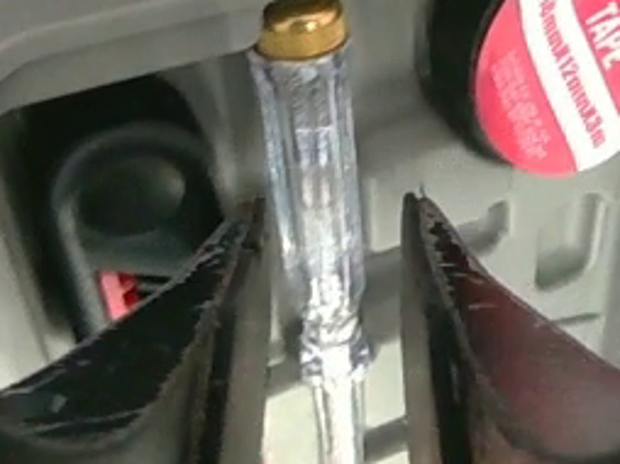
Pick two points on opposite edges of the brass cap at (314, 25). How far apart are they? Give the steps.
Real size ~ 1.2 cm
Endpoints: (259, 37), (346, 19)
Apparent size = sqrt((346 - 259)**2 + (37 - 19)**2) = 89 px
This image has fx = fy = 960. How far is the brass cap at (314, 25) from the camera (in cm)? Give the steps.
Distance from the camera = focal length * real size / apparent size = 960 * 1.2 / 89 = 12.9 cm
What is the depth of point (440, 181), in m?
0.169
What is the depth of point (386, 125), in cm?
15.8
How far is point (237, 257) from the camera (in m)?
0.118
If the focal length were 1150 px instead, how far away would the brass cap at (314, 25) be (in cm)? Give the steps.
Distance from the camera = focal length * real size / apparent size = 1150 * 1.2 / 89 = 15.5 cm
